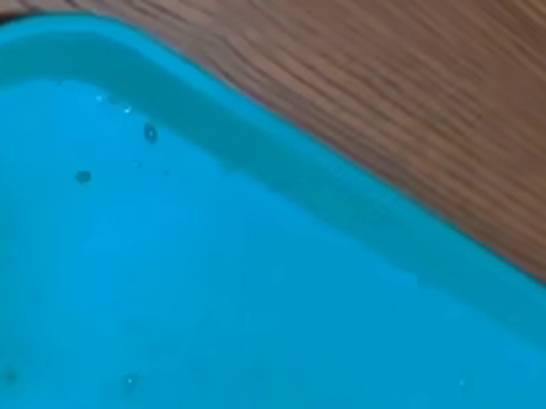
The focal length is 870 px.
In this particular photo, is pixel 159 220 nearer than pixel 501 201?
Yes

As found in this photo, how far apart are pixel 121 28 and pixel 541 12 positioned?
0.568ft

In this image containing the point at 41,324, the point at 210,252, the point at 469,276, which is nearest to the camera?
the point at 41,324

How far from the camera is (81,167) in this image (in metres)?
0.228

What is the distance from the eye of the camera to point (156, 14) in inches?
9.48

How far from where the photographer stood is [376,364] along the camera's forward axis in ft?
0.958

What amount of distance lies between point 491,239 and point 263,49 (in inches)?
4.55

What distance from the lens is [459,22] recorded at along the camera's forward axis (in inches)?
12.03

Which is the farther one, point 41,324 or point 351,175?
point 351,175

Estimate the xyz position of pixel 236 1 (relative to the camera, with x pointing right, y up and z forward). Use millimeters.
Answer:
(-11, 60, 255)

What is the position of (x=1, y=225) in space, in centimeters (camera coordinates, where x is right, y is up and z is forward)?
(-7.0, -0.6, 21.7)

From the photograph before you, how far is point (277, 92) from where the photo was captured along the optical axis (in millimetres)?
266

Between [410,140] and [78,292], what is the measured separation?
0.126 m

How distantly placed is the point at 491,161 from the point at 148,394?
0.150m

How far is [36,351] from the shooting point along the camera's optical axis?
0.737 ft

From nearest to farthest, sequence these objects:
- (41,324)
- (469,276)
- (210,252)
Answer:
(41,324) < (210,252) < (469,276)

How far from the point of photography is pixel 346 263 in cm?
28.2

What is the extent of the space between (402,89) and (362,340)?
0.083 metres

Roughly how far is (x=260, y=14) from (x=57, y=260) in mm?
95

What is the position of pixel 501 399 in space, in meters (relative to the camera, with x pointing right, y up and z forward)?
(0.080, -0.070, 0.327)

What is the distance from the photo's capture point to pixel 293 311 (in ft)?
0.890

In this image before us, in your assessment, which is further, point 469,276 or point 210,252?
point 469,276

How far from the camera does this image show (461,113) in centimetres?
30.9
